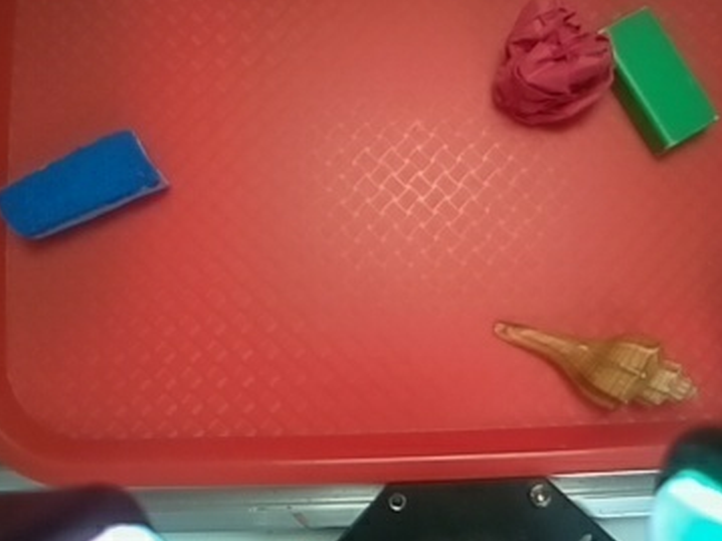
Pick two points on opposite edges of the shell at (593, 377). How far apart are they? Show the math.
Actual size ≈ 2.6 cm
Opposite edges: (591, 401), (598, 339)
Size in pixels = √((598 - 591)² + (401 - 339)²) = 62 px
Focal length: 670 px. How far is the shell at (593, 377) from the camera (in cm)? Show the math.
Distance from the camera = focal length × actual size / size in pixels = 670 × 2.6 / 62 = 28.1 cm
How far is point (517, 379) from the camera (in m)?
0.29
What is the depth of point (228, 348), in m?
0.29
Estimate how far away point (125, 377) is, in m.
0.29
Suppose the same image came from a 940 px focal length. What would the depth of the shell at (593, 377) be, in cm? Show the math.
Distance from the camera = focal length × actual size / size in pixels = 940 × 2.6 / 62 = 39.4 cm
